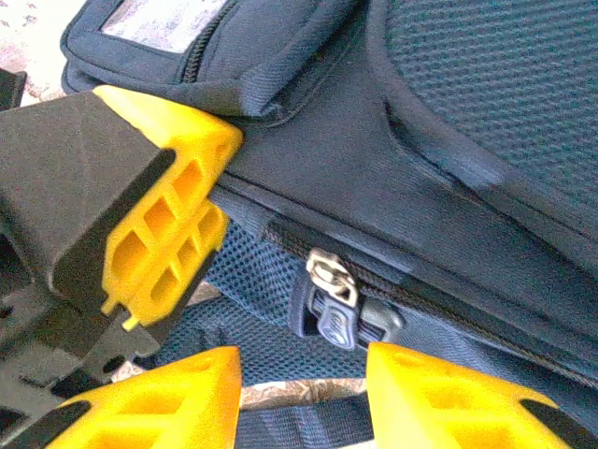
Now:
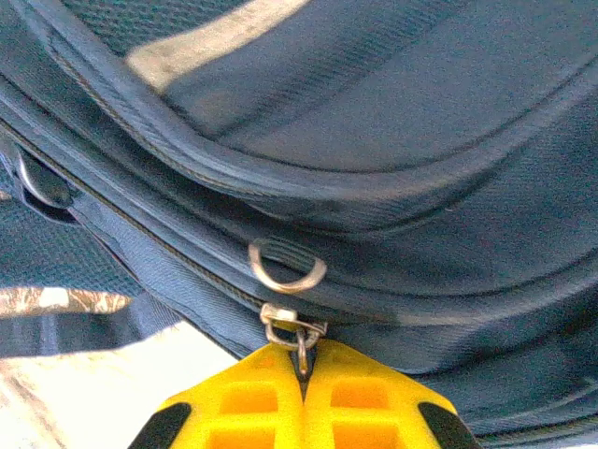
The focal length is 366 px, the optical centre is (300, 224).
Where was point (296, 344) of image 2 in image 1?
moved
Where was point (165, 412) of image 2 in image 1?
on the gripper
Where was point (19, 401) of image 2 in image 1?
out of view
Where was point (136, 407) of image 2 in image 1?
out of view
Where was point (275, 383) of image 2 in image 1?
on the gripper
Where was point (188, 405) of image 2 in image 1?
on the gripper
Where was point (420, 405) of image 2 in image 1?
on the gripper
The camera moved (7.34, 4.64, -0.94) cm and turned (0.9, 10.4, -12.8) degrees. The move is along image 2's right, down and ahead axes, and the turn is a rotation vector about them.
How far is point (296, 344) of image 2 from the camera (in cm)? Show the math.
Same point in image 1: it moved, so can't triangulate
Depth ≈ 8.3 cm
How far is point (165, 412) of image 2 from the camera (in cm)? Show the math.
Same point in image 1: it moves with the camera, so can't triangulate
Depth ≈ 6.1 cm
